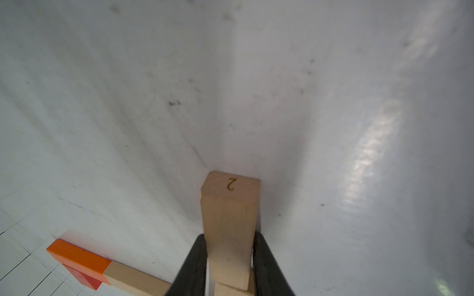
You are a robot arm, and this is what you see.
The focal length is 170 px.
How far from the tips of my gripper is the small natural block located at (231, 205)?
It's 4 centimetres.
